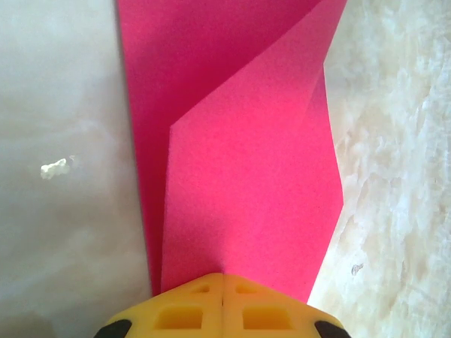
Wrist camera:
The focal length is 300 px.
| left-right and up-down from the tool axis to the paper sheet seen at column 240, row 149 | 6 mm right and 38 mm up |
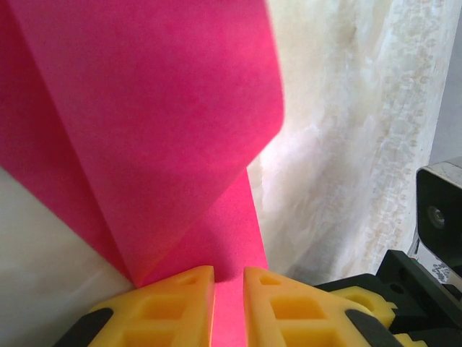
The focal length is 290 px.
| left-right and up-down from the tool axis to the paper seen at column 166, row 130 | 15 mm left and 52 mm up |
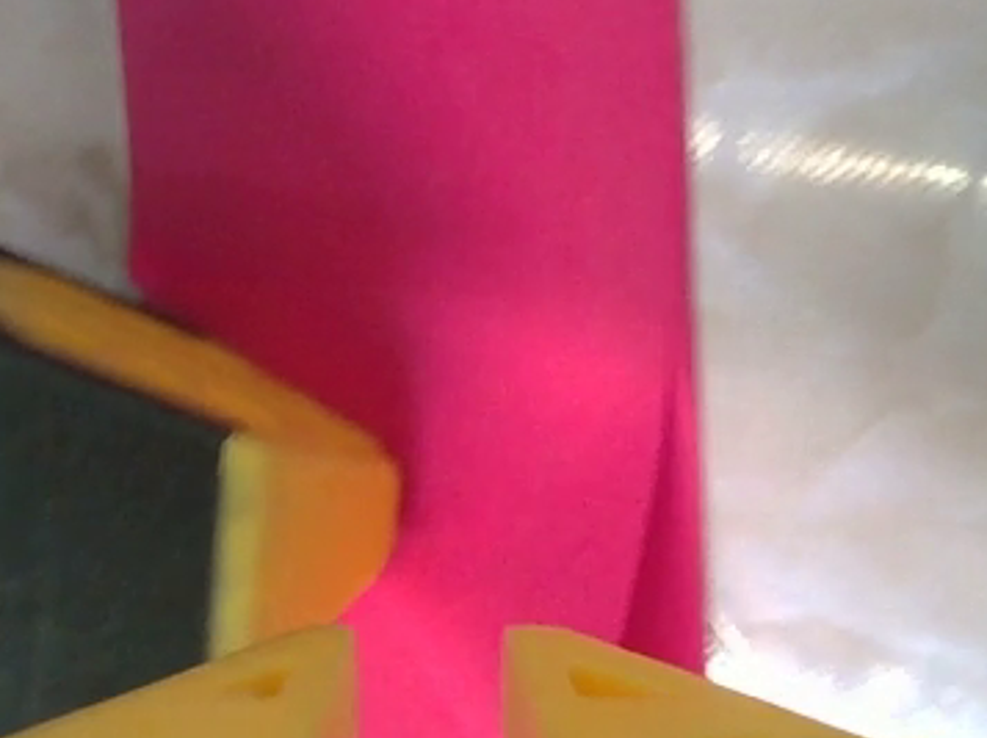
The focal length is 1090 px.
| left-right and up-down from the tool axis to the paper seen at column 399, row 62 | 4 mm left and 33 mm up |
